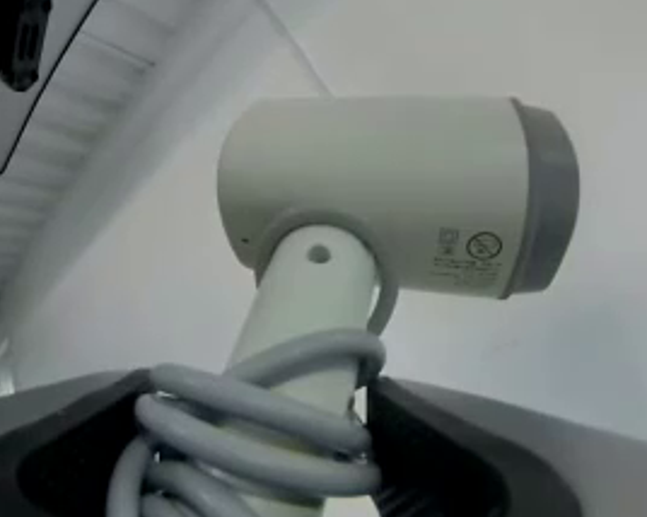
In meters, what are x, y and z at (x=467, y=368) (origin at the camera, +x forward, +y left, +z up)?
(0.713, -0.286, -0.221)

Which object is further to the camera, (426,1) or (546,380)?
(426,1)

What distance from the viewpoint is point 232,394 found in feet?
0.253

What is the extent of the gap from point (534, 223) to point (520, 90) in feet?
2.371

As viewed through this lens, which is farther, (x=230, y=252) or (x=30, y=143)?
(x=30, y=143)

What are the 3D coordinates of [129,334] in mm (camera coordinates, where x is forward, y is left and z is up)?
(1313, 755, -322)

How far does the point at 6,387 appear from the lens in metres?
2.345

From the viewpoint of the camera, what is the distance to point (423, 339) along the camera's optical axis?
0.761 m

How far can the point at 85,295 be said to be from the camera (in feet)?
5.067

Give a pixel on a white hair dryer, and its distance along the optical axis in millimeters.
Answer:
[399,192], 104 millimeters

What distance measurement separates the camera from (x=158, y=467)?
2.90 inches

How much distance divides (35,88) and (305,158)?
4.208 feet

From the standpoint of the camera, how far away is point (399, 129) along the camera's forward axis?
10.5 centimetres

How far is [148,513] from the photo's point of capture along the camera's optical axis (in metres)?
0.066

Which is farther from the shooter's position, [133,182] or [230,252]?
[133,182]

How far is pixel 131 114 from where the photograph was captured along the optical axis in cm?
141.3

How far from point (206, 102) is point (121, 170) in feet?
1.916

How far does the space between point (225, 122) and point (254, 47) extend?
26.9cm
